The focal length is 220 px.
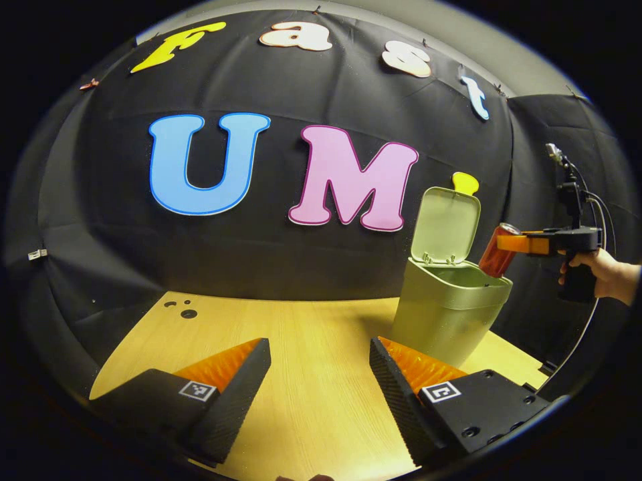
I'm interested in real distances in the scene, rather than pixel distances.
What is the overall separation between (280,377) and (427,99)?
0.982 m

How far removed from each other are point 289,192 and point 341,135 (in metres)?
0.221

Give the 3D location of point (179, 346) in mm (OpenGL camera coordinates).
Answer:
(-344, -289, -375)

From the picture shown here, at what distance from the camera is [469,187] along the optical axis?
64.9 centimetres

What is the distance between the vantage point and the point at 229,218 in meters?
0.507

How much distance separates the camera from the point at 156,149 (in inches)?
14.25

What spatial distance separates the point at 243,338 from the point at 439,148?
0.869m

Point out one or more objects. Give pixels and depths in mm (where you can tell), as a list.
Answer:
- pop can [497,252]
- bin [449,314]: 300 mm

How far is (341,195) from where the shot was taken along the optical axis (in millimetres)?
552

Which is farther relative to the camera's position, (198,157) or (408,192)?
(408,192)

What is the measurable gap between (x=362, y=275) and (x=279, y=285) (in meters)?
0.261

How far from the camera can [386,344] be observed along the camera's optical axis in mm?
122

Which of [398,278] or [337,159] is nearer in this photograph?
[337,159]

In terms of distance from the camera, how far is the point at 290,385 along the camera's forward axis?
1.091 ft

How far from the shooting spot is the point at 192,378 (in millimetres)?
69

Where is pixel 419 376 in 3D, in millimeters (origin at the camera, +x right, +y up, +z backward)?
(50, -77, -78)

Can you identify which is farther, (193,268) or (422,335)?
(193,268)

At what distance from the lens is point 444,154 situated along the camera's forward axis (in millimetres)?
583
